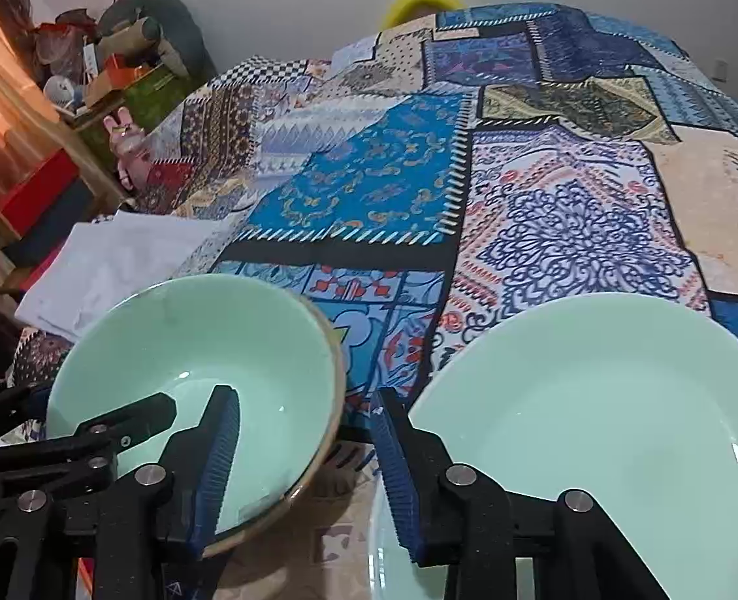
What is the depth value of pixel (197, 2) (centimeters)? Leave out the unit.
120.6
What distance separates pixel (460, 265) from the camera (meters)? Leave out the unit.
0.252
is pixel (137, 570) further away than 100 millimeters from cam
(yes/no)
no
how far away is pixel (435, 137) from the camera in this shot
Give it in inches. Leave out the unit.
14.3
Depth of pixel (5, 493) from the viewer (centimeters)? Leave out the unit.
7.5
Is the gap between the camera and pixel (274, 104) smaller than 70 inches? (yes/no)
yes
